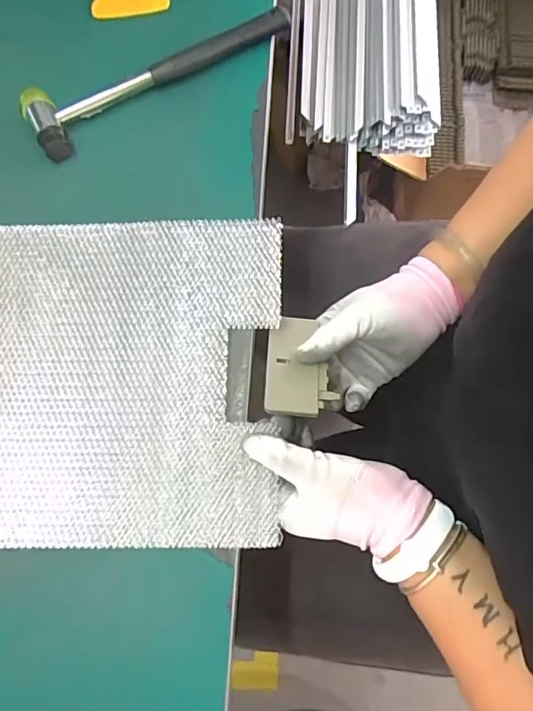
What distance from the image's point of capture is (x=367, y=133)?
24.74 inches

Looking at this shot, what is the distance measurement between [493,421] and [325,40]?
96.9cm

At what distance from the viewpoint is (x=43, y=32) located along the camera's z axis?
473 mm

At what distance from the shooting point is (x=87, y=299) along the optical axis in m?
0.418

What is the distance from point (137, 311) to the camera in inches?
16.32

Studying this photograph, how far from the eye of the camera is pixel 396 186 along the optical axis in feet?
3.781

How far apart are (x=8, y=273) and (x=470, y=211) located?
1.236 ft

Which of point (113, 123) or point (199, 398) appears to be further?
point (113, 123)

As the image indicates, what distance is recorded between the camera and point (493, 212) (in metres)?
0.393

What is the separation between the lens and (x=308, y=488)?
0.366 m

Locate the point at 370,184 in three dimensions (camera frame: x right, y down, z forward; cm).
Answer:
(23.6, -38.7, 115.5)

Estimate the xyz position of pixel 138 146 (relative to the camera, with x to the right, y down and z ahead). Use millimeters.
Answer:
(-117, -192, 476)

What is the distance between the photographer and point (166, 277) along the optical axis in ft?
1.373

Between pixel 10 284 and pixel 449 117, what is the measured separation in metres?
0.840

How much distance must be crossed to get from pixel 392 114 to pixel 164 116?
302 millimetres

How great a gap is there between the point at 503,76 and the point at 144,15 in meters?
0.753

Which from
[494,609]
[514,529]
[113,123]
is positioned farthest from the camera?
[113,123]

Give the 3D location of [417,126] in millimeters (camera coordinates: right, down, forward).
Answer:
(186, -282, 624)

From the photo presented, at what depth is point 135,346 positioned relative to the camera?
408 millimetres

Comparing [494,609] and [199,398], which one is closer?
[494,609]

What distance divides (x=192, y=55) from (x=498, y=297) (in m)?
0.338

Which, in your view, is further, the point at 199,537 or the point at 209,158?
the point at 209,158

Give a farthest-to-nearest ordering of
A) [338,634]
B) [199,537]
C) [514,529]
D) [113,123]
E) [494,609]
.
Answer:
[338,634], [113,123], [199,537], [494,609], [514,529]
